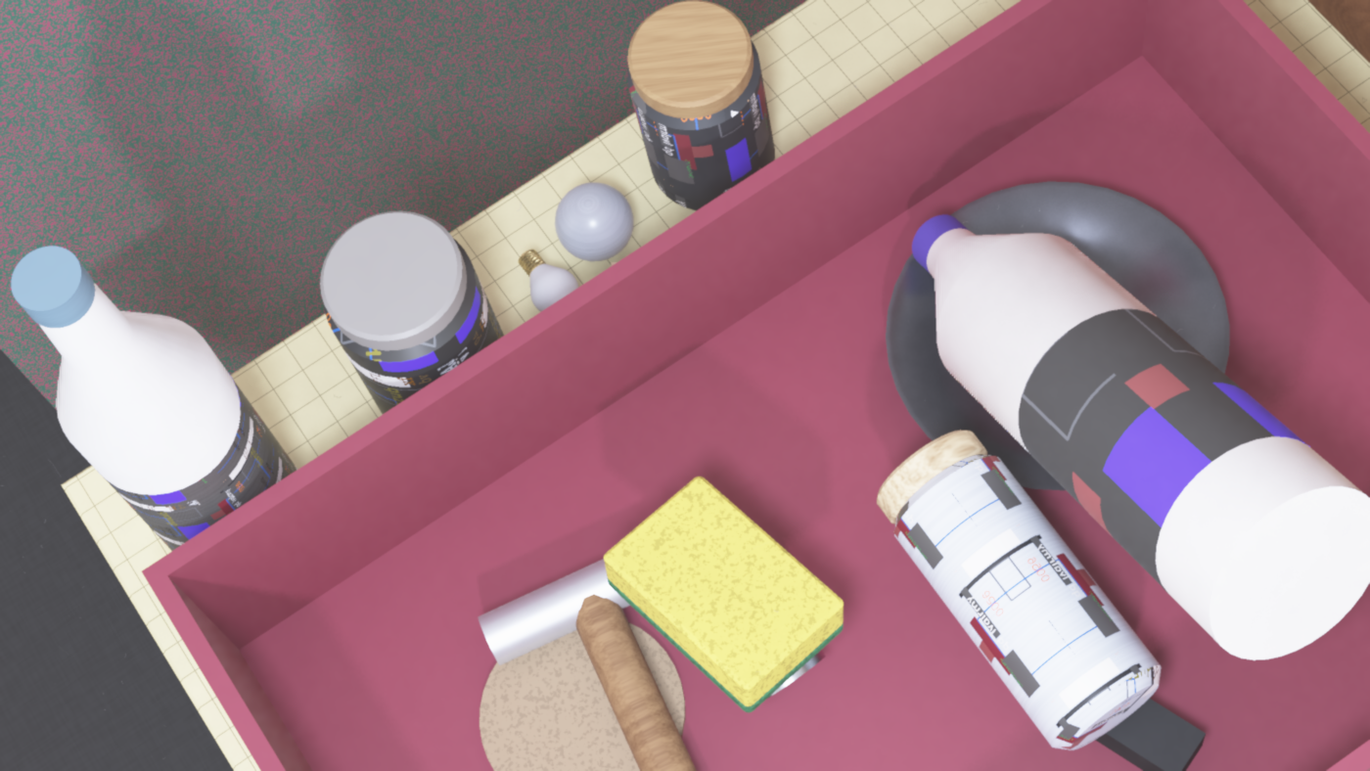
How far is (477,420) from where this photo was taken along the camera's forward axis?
3.907 feet

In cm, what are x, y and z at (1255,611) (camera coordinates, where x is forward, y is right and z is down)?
(101.3, 24.1, 9.5)

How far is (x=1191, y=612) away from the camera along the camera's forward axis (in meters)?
1.024

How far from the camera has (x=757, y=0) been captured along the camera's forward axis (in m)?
1.766

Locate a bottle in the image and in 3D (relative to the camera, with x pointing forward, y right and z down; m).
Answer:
(1150, 438), at (1.040, 0.202, 0.023)

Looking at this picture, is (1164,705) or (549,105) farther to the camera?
(549,105)

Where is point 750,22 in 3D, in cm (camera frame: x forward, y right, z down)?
(178.3, 4.8, -27.0)

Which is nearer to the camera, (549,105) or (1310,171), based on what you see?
(1310,171)

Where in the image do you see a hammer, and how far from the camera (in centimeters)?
(607, 654), 118.1 centimeters

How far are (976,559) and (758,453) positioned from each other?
167mm

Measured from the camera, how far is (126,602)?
2075 millimetres

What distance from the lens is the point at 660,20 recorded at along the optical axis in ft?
4.024

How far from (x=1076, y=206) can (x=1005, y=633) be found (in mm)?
265

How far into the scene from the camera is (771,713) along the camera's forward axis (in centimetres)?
118.9

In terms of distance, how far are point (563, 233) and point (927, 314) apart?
198mm

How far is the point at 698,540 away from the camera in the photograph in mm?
1128

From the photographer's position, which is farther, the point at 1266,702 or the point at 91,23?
the point at 91,23

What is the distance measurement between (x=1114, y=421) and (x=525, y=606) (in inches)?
12.45

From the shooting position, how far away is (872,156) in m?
1.217
